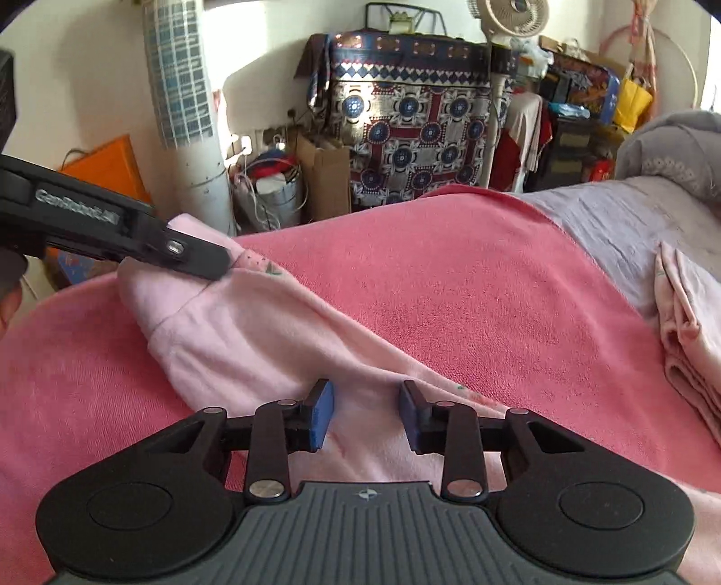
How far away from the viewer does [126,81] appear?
0.69 m

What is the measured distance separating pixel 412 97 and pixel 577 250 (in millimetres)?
984

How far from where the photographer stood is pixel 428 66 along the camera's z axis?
35.05 inches

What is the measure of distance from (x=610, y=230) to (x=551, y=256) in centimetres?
14.7

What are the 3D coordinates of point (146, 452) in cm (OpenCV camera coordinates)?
(-5.1, 3.3, 6.0)

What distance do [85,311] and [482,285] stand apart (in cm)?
25.6

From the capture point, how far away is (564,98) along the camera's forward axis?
109.9 centimetres

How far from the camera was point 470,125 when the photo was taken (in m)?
1.11

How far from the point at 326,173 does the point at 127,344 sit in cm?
94.6

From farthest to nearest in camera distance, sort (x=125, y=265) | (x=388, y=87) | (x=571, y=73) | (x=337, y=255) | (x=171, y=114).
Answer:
1. (x=571, y=73)
2. (x=388, y=87)
3. (x=171, y=114)
4. (x=337, y=255)
5. (x=125, y=265)

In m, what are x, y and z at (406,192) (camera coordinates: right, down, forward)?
(0.149, -0.451, 1.248)

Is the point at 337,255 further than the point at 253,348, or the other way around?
the point at 337,255

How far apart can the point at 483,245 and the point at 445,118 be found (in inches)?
42.24

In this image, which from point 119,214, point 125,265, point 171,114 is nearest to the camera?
point 119,214

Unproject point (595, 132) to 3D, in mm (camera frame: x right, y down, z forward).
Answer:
(1182, -921, 1277)

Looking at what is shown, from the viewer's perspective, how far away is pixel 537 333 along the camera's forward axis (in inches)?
7.11

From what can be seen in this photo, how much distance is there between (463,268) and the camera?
206mm

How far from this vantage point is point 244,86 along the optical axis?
0.93m

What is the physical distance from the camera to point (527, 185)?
140.9cm

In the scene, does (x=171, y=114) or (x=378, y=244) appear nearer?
(x=378, y=244)

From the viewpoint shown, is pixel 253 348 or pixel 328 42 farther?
pixel 328 42

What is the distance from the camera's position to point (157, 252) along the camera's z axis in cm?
13.1

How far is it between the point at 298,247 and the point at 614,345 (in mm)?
218
